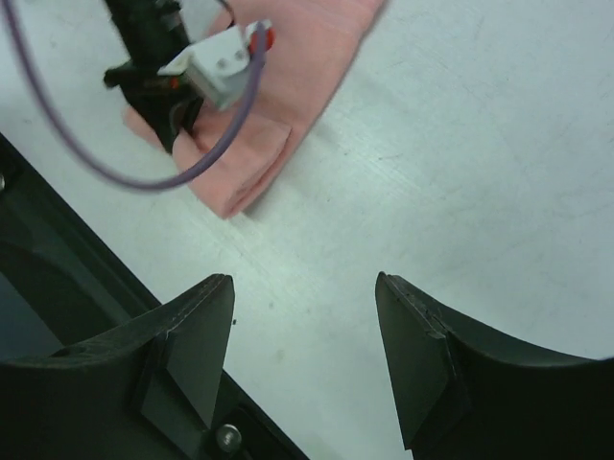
Does the pink towel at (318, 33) lie left or right of the jaws?
=> Right
Ignoring left-right and up-down, how far ahead of the fingers along the gripper's axis is the pink towel? Round it. Write numbers in words.
=> Thirty-four centimetres
